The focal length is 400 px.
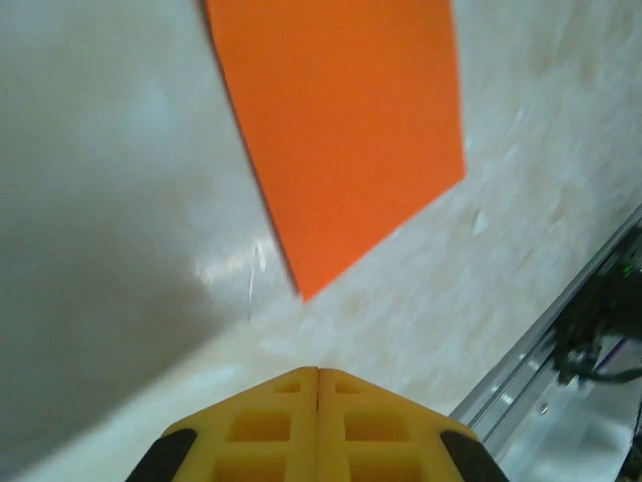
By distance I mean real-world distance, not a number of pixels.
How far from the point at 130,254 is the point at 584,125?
0.280m

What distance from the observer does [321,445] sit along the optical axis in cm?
6.1

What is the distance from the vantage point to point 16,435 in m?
0.082

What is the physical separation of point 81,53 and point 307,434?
8.1 centimetres

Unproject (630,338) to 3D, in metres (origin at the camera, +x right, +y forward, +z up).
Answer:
(0.273, 0.337, -0.081)

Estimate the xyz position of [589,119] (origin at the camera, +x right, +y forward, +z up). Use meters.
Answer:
(0.179, 0.254, 0.081)

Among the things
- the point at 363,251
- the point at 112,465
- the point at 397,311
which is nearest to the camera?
the point at 112,465

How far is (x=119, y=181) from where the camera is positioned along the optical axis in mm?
84

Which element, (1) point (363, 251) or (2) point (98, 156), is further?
(1) point (363, 251)

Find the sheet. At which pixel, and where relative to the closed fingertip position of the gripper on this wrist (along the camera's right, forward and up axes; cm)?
(346,132), offset (0.9, 2.9, 6.9)

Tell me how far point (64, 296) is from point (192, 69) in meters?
0.056

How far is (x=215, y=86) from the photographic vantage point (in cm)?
9.3

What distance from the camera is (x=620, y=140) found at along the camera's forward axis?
1.000 ft

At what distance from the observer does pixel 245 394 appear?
0.078m

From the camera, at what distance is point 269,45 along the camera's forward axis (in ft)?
0.326

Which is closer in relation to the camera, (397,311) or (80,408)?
(80,408)

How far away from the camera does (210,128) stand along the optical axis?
94mm
